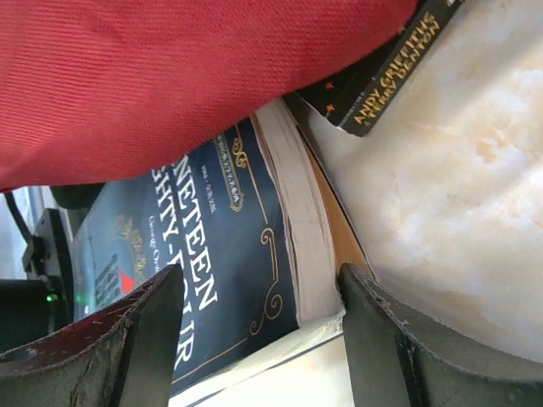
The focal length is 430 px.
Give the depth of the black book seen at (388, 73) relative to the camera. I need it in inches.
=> 5.5
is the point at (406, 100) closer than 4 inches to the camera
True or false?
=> False
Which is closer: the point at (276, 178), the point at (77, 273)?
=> point at (276, 178)
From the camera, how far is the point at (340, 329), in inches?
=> 5.9
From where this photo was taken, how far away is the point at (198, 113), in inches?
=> 5.2
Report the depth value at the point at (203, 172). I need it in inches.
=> 7.2
